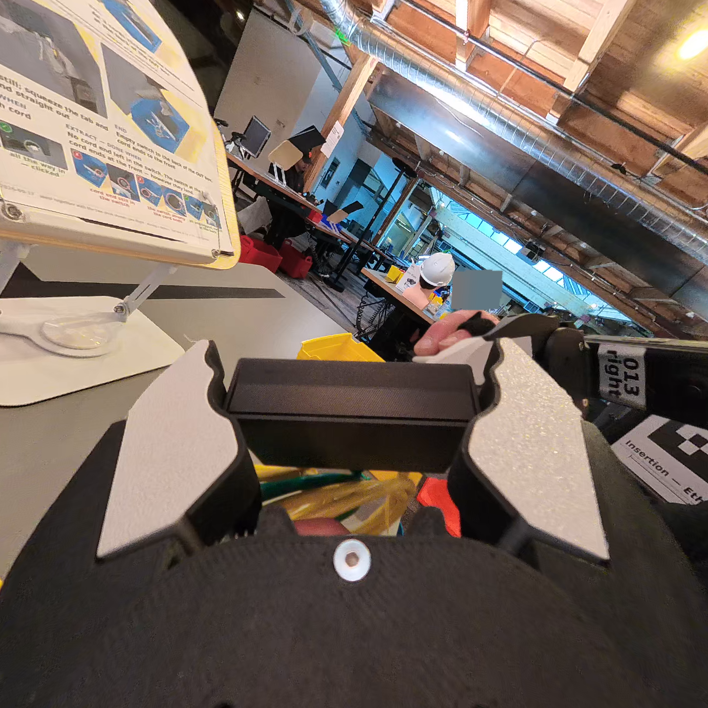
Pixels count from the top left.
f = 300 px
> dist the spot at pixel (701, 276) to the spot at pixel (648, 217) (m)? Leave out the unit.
1.10
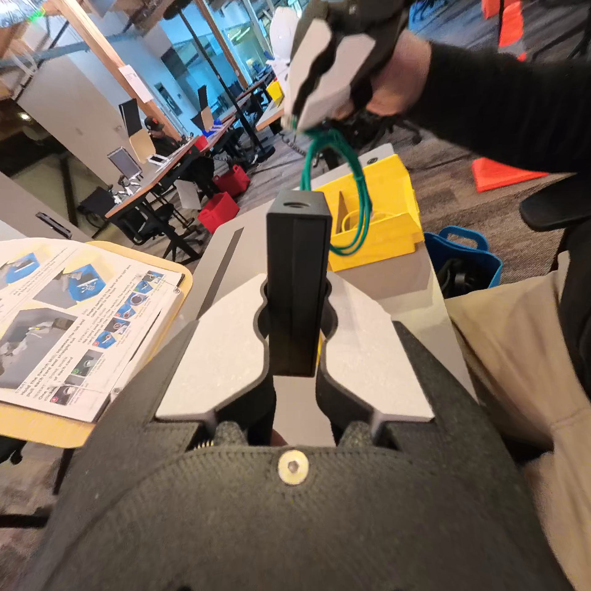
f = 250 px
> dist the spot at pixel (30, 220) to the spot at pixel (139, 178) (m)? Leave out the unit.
3.90
